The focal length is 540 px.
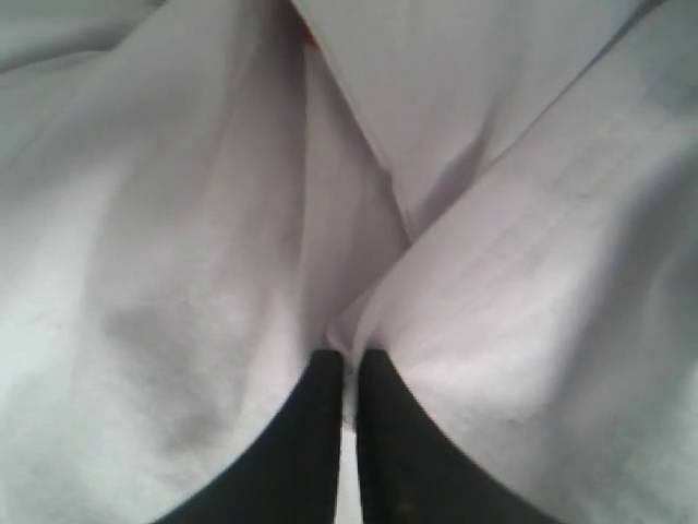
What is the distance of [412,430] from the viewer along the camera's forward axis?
0.083m

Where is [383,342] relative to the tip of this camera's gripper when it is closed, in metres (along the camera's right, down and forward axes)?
(0.009, -0.007, 0.010)

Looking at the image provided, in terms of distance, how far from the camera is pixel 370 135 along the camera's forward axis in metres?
0.128

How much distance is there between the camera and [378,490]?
7.8 centimetres

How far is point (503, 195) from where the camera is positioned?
0.431 feet

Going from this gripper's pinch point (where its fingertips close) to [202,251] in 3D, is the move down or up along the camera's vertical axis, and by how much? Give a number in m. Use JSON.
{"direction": "up", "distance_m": 0.029}

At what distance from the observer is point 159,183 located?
0.133 metres

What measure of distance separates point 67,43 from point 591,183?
13.1 cm

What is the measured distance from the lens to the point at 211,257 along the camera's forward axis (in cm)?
13.4

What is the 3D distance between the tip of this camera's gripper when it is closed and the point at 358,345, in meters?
0.011

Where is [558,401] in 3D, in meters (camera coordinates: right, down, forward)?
(0.053, 0.040, 0.135)

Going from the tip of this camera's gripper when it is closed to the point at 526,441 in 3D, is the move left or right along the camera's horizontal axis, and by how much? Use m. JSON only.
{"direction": "right", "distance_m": 0.045}

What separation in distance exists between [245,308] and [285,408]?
0.048 m

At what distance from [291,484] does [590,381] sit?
94mm

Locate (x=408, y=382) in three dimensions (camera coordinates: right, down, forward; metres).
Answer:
(0.015, 0.035, 0.132)

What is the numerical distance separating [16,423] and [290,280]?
0.271ft

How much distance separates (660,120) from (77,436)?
0.166 m

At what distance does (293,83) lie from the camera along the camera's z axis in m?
0.131

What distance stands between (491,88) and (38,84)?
0.355 feet

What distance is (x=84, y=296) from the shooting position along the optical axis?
13.7cm

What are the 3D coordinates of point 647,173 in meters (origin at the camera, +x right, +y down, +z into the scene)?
(0.072, -0.016, 0.131)

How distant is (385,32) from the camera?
123 mm
